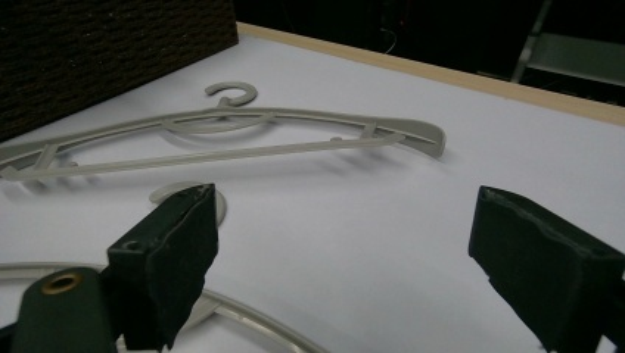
camera range to point <55, 69> (centimetres): 34.2
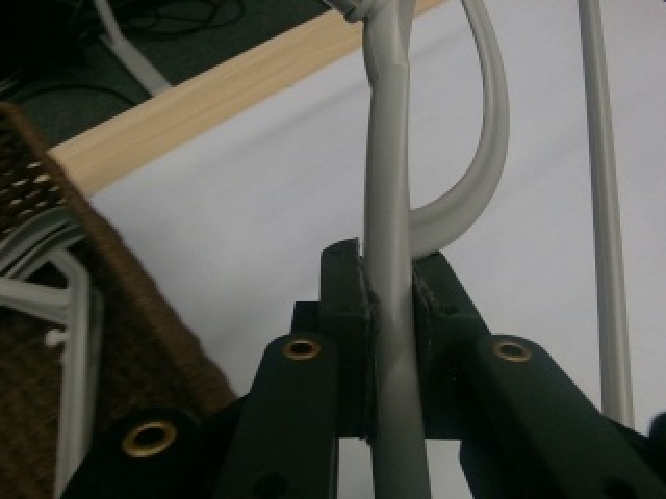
camera range to point <229, 304> (centimetres): 31.5
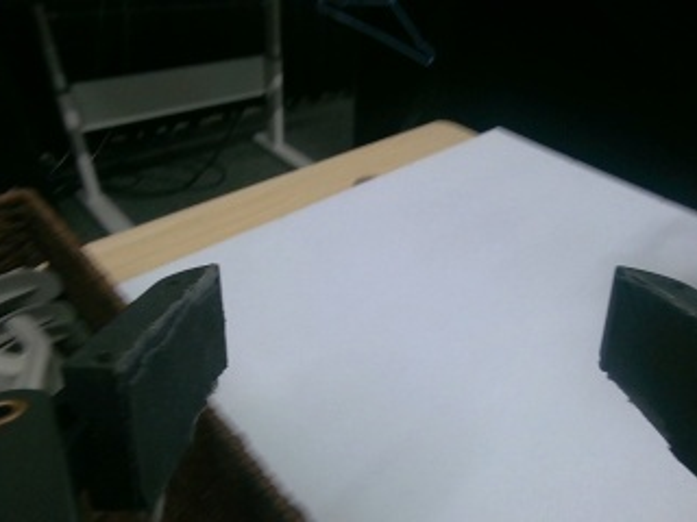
camera range to point <382, 103> (centimetres): 165.1
